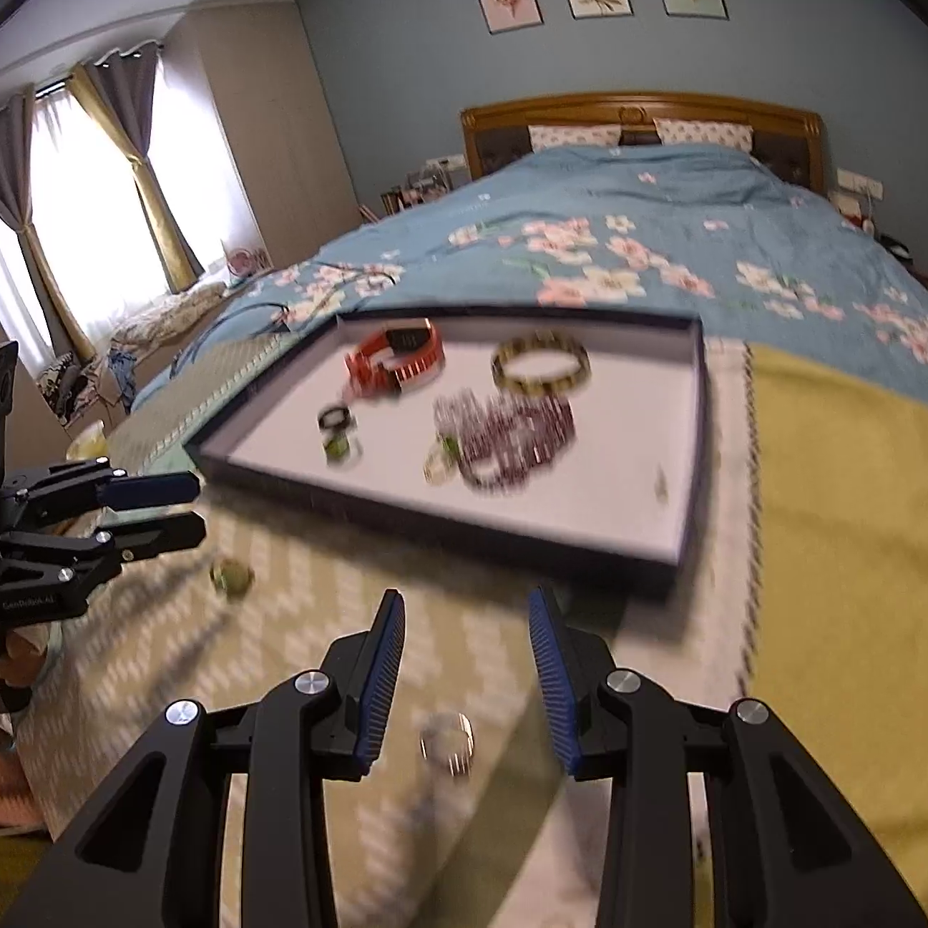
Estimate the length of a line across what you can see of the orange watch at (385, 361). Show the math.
True size ≈ 6.6 cm
Opposite edges: (348, 370), (442, 349)
Size in the image = √((442 - 348)² + (370 - 349)²) = 96 px
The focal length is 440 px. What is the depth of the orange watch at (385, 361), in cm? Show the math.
Depth = focal length · true size / size in the image = 440 · 6.6 / 96 = 30.2 cm
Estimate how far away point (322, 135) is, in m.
2.007
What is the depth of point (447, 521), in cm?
16.6
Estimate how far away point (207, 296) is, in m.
1.863
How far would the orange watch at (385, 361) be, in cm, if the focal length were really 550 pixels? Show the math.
Depth = focal length · true size / size in the image = 550 · 6.6 / 96 = 37.8 cm
